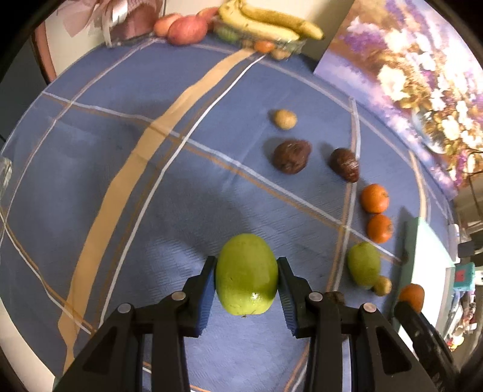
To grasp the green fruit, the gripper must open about 1.4 inches.
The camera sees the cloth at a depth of 5.7 inches.
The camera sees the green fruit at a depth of 3.7 inches.
